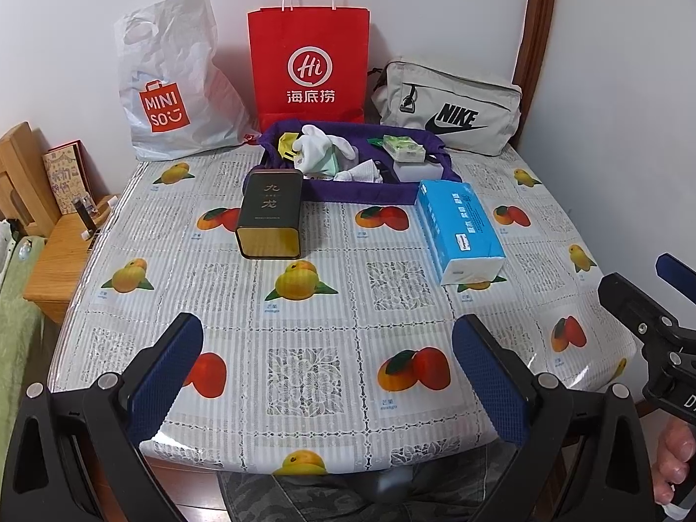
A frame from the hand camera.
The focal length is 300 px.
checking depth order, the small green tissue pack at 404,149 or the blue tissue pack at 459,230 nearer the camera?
the blue tissue pack
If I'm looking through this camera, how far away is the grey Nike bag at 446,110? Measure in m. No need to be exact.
0.57 metres
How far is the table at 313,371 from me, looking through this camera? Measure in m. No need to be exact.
0.30 metres
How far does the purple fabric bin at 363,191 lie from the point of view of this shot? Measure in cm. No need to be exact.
47 centimetres
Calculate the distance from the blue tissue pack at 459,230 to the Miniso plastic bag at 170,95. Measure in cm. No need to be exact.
51 centimetres
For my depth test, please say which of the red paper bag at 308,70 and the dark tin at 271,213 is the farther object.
the red paper bag
